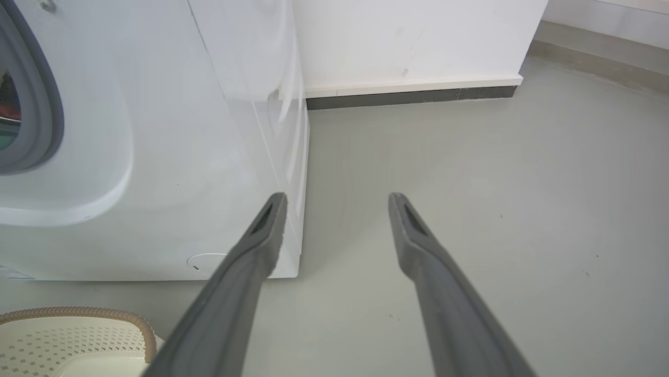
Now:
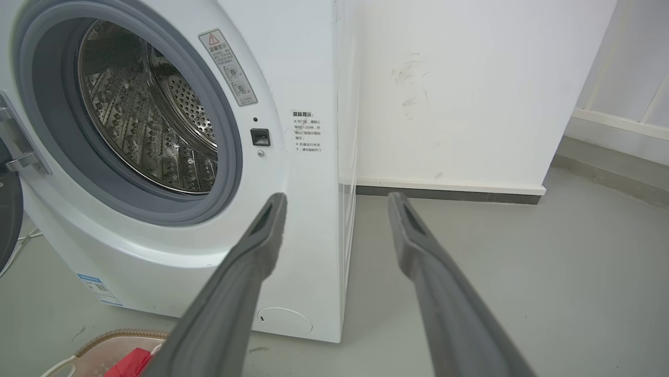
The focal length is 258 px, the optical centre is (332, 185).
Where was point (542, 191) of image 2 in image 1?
[519, 81]
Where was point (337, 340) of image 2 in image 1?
[295, 274]
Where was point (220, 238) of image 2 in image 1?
[84, 179]
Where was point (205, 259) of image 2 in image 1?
[81, 211]
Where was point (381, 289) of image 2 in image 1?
[342, 211]
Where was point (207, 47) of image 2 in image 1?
out of view
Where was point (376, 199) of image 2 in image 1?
[332, 112]
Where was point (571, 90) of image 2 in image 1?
out of view
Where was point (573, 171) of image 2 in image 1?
[549, 58]
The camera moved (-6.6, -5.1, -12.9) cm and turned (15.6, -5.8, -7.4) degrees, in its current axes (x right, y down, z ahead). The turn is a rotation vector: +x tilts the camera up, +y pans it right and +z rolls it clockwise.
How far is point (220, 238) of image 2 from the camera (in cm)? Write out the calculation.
Match in image 1: (84, 179)
Lens distortion: too large to triangulate
Depth by eye ≈ 44.1 cm
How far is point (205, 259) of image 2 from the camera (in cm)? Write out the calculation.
Match in image 1: (81, 211)
Lens distortion: too large to triangulate
Depth by eye ≈ 46.4 cm
